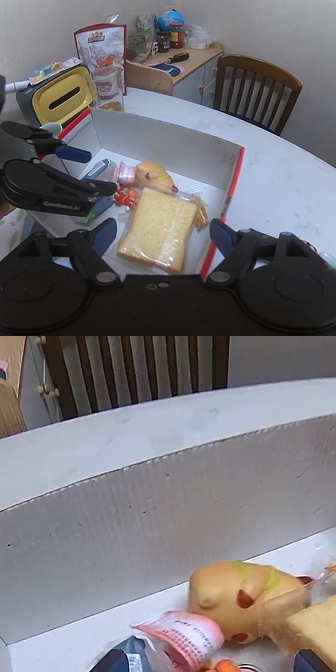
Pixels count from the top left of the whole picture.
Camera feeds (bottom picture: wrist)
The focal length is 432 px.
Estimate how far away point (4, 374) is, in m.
0.480
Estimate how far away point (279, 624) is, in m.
0.231
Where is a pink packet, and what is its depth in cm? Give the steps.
Position in the image: (188, 638)
Edge pixels: (161, 614), (209, 659)
Size in the image = √((209 - 161)² + (659 - 614)²) = 66 px
Physical size ≈ 3.7 cm
Distance from the camera = focal length · physical size / size in the image = 432 · 3.7 / 66 = 24.2 cm
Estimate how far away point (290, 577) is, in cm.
25.5
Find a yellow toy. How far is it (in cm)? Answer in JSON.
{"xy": [239, 587], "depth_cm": 24.0}
